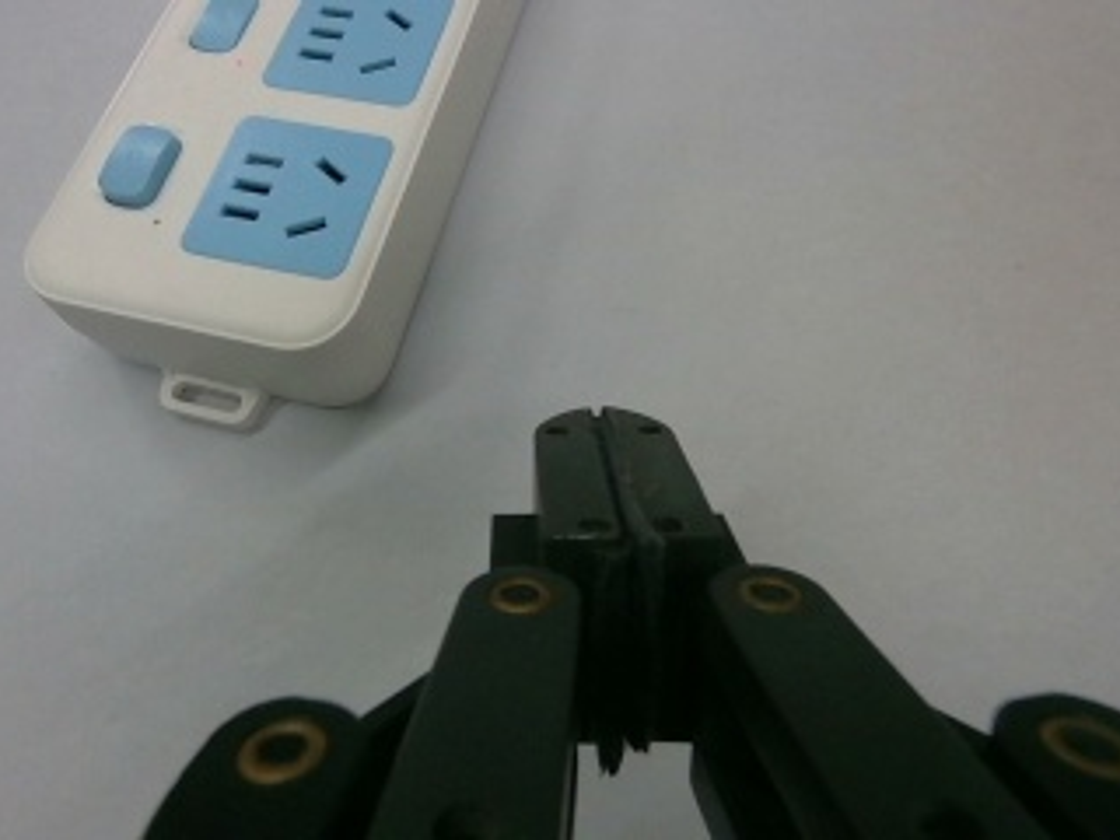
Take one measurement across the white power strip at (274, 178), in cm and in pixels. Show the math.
True span ≈ 7.5 cm
Opposite edges: (103, 116), (435, 237)
Span in the image = √((435 − 103)² + (237 − 116)²) = 353 px
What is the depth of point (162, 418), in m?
0.17
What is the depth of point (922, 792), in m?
0.05
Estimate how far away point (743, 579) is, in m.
0.07
